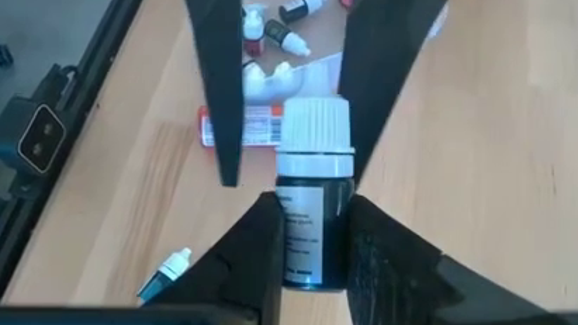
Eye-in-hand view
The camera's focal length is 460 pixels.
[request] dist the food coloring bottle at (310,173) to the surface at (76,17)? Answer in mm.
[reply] 1545 mm.
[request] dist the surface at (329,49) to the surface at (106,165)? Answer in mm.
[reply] 227 mm.
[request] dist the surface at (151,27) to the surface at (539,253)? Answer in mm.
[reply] 388 mm.
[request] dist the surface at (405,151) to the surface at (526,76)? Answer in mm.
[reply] 148 mm.
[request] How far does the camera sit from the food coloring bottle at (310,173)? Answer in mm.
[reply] 97 mm.
